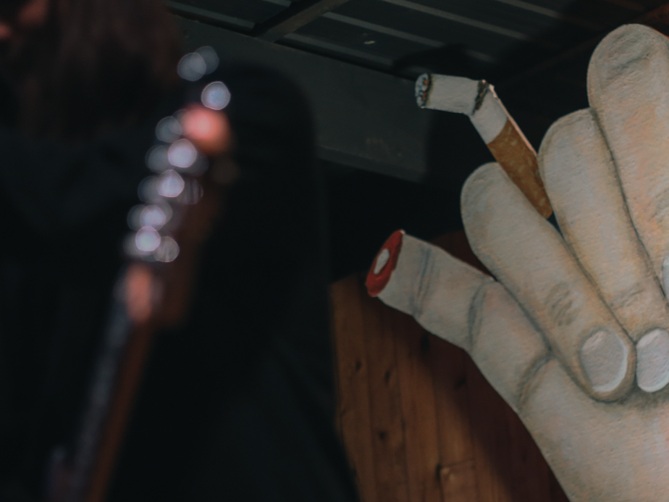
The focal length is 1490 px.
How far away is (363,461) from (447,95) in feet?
4.98

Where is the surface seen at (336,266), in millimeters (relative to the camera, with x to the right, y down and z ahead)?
(6, 54, 4971)

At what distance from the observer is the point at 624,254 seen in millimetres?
3532

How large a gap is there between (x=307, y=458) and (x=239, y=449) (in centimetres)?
5

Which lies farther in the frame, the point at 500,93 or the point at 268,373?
the point at 500,93

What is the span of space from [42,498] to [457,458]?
367cm

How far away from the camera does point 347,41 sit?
3.98 m

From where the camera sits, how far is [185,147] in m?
0.88

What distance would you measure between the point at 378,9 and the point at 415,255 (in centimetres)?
70

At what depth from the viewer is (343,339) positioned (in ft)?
16.4

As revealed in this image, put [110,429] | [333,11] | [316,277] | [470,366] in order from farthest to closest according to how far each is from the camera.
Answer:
[470,366] → [333,11] → [316,277] → [110,429]

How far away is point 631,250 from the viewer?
3.52 meters

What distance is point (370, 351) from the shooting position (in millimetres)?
4868

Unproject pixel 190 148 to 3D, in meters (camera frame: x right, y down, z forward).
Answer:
(-0.08, -0.06, 0.88)

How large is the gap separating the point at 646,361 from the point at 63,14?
103 inches

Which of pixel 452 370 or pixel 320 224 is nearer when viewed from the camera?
pixel 320 224

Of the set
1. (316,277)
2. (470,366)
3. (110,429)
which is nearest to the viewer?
(110,429)

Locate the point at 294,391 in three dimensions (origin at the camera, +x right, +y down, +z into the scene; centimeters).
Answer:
(-3, 9, 98)

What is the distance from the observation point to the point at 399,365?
15.6 feet

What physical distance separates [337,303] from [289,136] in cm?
407

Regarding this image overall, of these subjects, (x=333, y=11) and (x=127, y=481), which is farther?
(x=333, y=11)

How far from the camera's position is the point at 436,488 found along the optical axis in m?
4.56

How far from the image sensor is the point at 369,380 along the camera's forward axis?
486 centimetres
